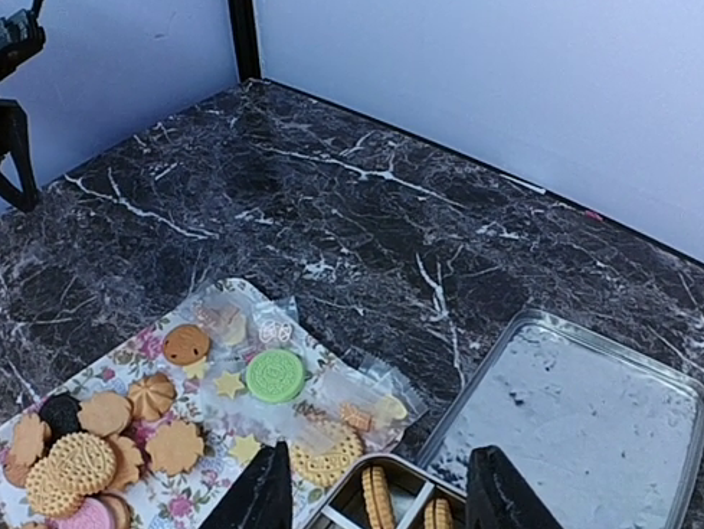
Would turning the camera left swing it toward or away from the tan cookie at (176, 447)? Toward.
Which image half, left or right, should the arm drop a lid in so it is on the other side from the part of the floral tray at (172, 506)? Right.
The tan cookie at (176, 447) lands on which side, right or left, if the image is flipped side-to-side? Right.
